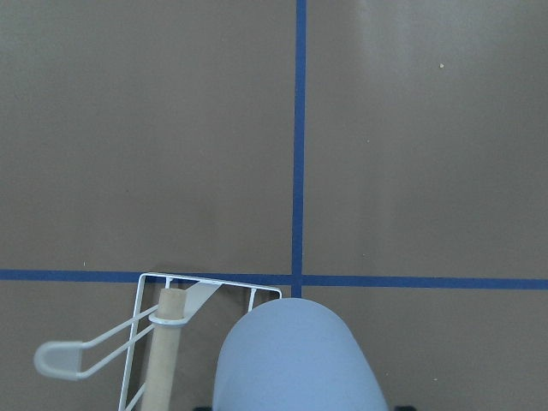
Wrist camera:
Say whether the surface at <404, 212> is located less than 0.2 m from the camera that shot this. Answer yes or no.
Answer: No
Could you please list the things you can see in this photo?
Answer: There is a white wire frame with a looped arm, a wooden rod, a smooth pale blue-grey rounded object, and a grey-brown surface with crossing blue lines.
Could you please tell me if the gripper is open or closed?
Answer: Can't tell from this view
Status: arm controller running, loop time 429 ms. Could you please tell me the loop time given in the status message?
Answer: The loop time given is 429 ms.
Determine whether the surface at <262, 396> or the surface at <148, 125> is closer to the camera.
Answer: The surface at <262, 396>
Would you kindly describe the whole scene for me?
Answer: The view shows a mostly empty grey-brown surface crossed by two blue lines. Near the bottom left, a white wire frame stands by an upright-looking wooden rod. A smooth, pale blue-grey rounded object fills the bottom centre.
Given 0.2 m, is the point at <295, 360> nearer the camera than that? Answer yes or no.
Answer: Yes
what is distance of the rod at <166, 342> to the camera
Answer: ~0.201 m
